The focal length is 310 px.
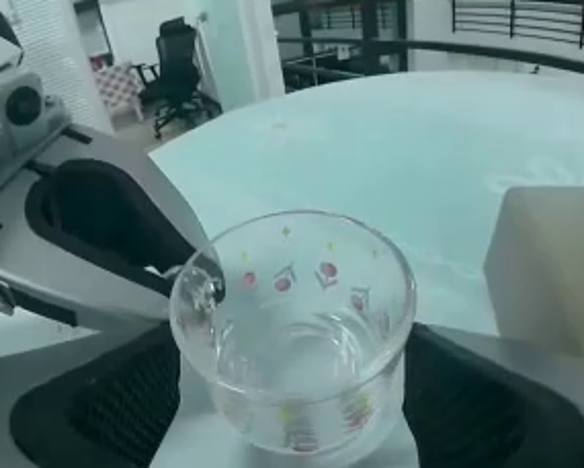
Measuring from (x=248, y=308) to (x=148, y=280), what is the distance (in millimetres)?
43

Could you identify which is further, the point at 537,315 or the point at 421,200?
the point at 421,200

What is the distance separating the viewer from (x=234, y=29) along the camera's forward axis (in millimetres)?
1608

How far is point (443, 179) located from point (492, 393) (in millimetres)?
246

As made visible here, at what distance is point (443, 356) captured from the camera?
71 millimetres

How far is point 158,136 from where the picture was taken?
3053 mm

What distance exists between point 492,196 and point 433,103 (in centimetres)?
24.5

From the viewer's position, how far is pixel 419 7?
4.47 meters

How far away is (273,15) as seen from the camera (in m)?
1.61

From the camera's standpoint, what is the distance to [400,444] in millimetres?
124

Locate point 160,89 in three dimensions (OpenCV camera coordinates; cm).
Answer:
(-137.3, -146.0, 283.0)

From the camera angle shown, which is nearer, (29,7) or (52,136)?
(52,136)

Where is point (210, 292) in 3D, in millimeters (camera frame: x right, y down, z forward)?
(-32, 23, 120)

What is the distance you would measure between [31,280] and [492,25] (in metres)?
6.58

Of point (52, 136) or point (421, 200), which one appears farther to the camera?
point (421, 200)

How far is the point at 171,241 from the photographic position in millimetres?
137

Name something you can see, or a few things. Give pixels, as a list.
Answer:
- cup (296, 319)

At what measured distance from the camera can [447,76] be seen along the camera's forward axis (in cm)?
51.3
